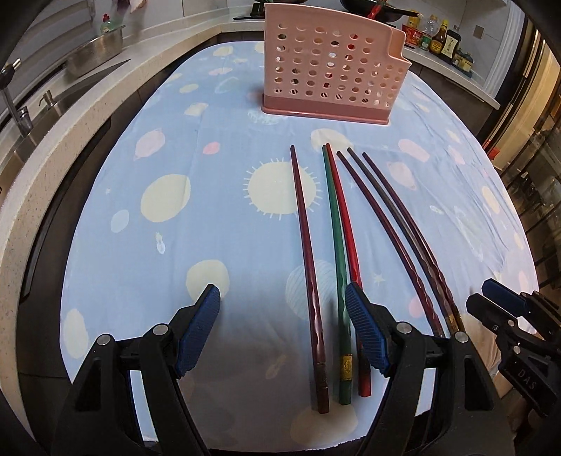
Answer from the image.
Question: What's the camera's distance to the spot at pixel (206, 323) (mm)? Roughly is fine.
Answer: ~98 millimetres

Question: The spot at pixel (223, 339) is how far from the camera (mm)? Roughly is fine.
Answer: ~127 millimetres

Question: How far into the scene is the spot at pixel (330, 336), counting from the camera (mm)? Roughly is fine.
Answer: ~131 millimetres

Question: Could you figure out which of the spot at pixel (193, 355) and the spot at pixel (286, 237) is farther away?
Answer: The spot at pixel (286, 237)

